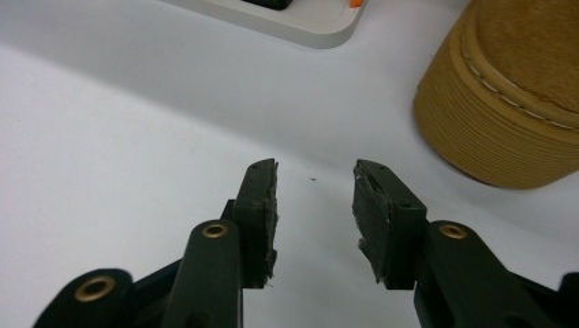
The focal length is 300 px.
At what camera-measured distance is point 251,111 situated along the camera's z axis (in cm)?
17.0

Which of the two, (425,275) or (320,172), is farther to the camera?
(320,172)

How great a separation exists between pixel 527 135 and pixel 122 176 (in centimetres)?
18.7

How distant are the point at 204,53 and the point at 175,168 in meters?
0.079

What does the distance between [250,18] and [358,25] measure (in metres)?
0.071

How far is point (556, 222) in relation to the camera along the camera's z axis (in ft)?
0.469

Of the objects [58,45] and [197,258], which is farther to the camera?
[58,45]

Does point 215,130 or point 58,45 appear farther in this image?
point 58,45

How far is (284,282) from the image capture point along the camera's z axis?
0.134 m

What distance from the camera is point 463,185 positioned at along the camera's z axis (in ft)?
0.496

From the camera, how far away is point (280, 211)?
0.482ft

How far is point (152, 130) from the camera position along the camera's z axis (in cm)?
16.6

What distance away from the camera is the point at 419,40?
0.190m

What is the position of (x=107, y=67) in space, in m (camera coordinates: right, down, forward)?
(-0.113, -0.061, 0.184)

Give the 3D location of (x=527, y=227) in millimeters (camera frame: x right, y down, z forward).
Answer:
(116, 30, 142)

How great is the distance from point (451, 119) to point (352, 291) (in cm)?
9.0

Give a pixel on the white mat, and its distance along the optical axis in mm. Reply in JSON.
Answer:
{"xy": [123, 129], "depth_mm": 166}

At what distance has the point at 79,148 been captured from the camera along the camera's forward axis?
16.2 centimetres
